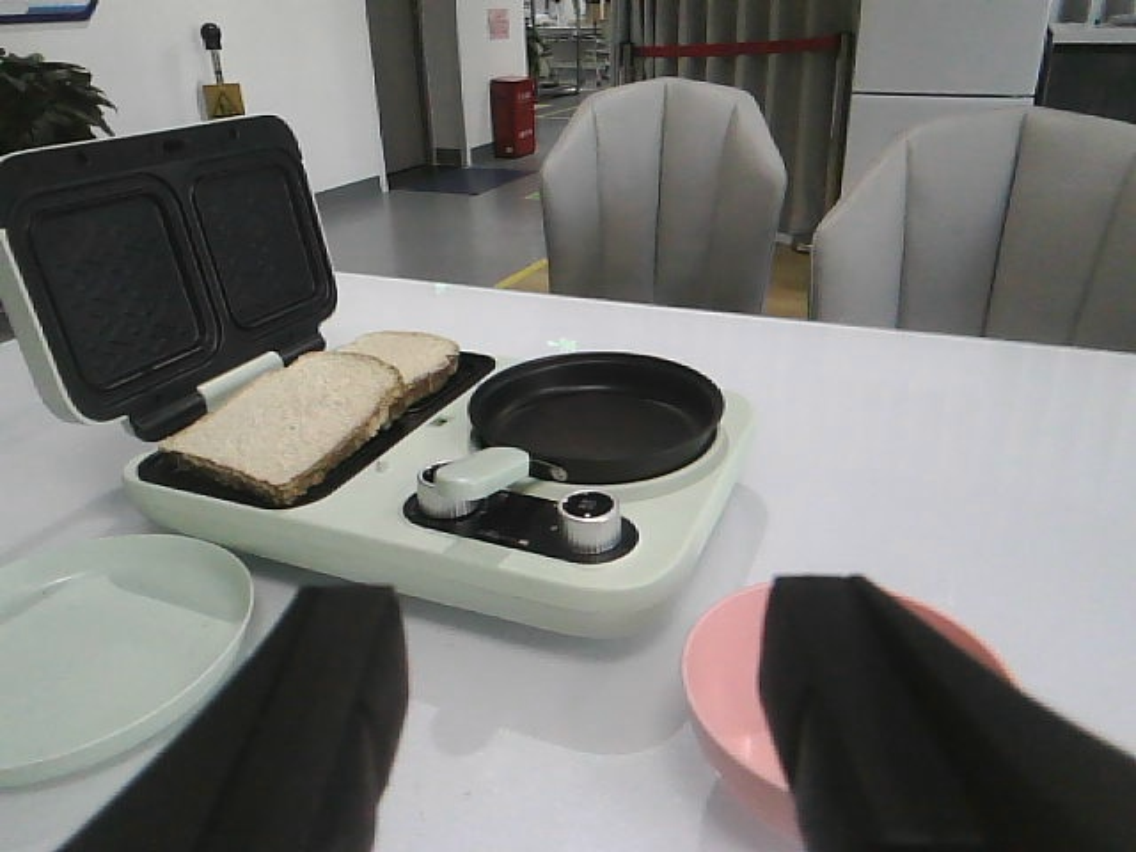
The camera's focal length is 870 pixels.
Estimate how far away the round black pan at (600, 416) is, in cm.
54.7
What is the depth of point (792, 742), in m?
0.094
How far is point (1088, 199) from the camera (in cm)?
116.6
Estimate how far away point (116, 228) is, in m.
0.550
